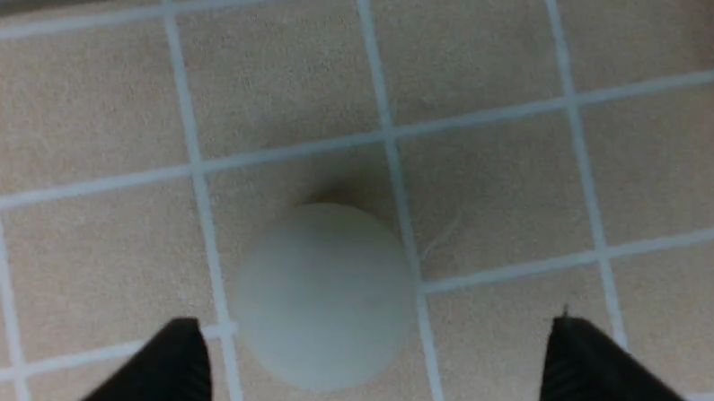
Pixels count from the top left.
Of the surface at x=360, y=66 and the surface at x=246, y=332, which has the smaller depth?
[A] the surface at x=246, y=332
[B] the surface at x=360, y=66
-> [A]
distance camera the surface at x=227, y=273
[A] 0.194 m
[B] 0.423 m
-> [A]
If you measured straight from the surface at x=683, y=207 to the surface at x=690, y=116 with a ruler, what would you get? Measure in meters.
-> 0.023 m
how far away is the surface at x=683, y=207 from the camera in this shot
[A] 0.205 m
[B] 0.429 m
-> [A]
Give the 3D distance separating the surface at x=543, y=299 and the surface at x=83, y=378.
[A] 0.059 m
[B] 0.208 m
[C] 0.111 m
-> [C]
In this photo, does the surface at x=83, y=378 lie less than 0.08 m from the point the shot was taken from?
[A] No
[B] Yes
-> [A]
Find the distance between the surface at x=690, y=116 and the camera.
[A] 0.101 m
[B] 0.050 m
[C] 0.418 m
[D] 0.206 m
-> [D]
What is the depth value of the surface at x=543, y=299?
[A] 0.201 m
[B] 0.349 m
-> [A]
